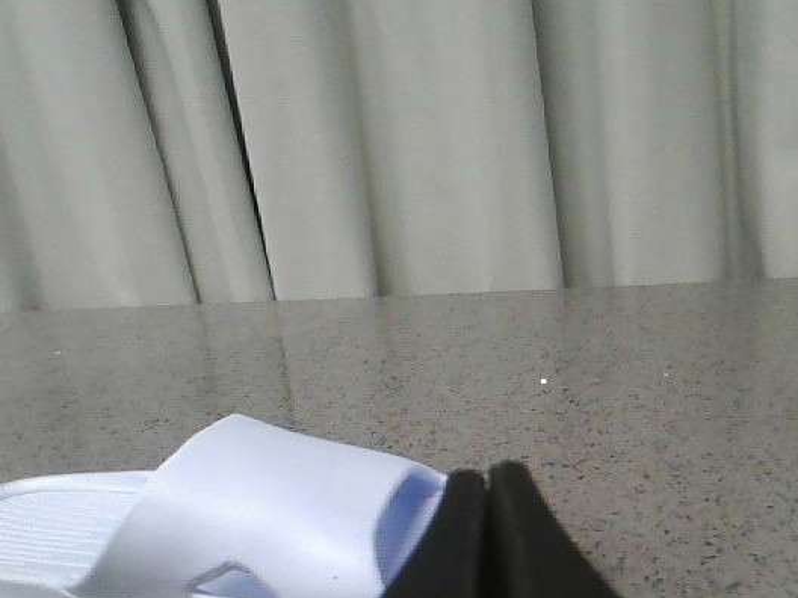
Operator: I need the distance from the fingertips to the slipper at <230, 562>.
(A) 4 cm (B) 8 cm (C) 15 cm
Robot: C
